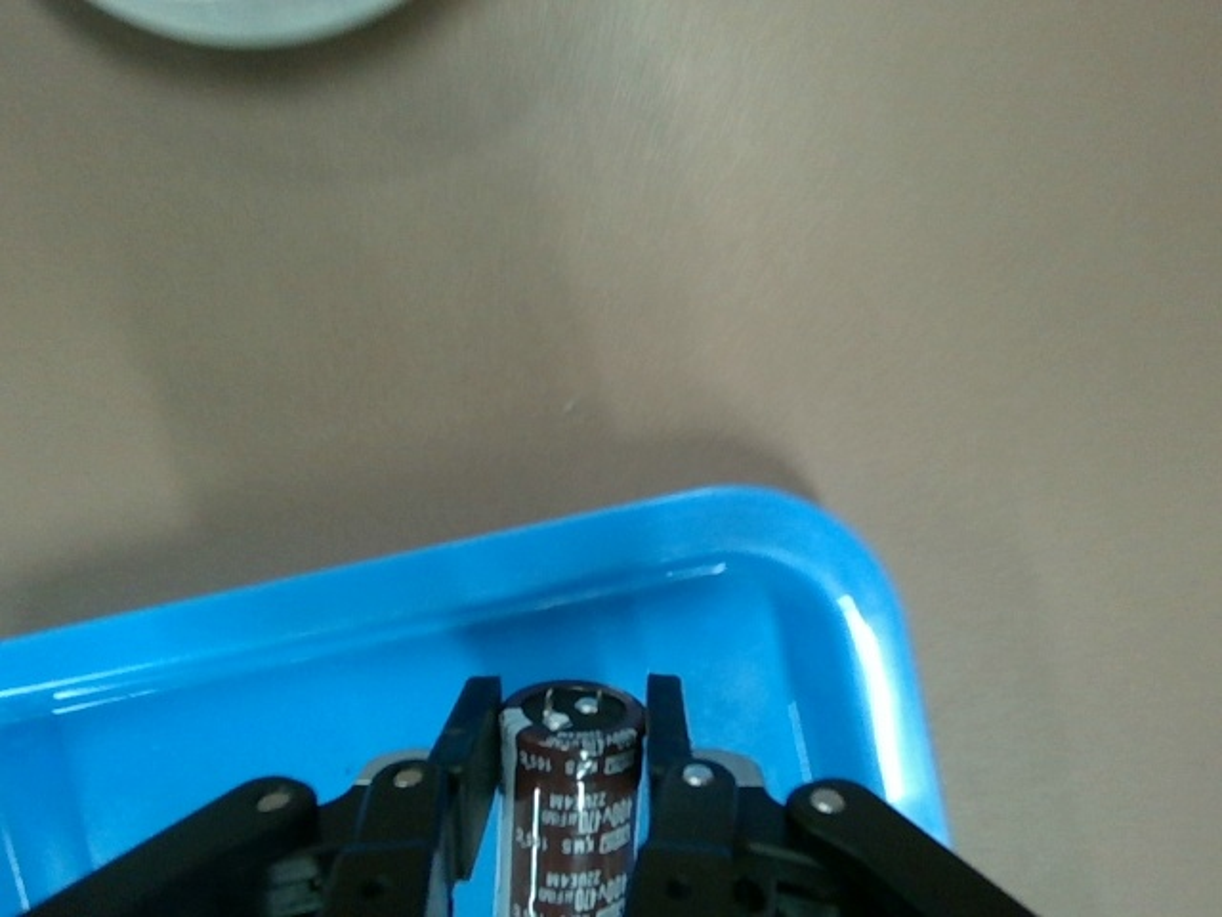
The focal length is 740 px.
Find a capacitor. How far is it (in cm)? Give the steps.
Location: (569, 734)
Opposite edges: (503, 797), (636, 800)
Size in the image = √((636 - 503)² + (800 - 797)²) = 133 px
Physical size ≈ 2.5 cm
Distance from the camera = focal length · physical size / size in the image = 740 · 2.5 / 133 = 13.9 cm
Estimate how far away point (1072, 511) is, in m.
0.177
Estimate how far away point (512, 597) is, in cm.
15.5
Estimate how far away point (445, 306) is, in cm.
18.3
